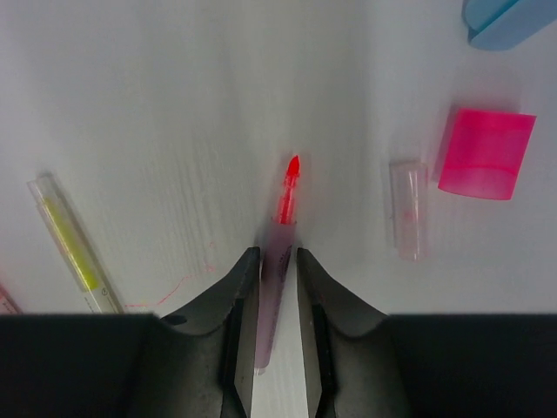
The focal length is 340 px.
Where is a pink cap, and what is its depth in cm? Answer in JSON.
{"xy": [488, 144], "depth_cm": 11.8}
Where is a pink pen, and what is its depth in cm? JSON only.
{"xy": [283, 225], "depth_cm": 14.5}
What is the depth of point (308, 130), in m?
0.133
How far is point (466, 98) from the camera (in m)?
0.126
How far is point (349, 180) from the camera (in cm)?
13.9
